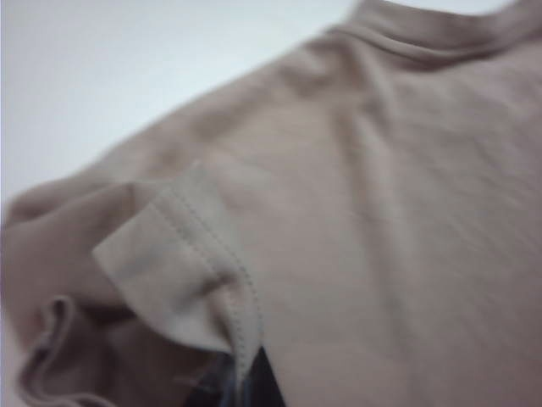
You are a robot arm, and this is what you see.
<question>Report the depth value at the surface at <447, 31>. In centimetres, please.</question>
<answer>25.4 centimetres.</answer>
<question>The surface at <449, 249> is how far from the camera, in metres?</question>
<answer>0.222 metres.</answer>
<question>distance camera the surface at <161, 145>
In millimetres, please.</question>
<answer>199 millimetres.</answer>
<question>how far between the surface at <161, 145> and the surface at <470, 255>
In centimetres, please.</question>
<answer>18.4 centimetres.</answer>
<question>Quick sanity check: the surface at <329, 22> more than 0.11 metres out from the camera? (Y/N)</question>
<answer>Y.</answer>
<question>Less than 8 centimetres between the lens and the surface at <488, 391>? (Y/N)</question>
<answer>N.</answer>
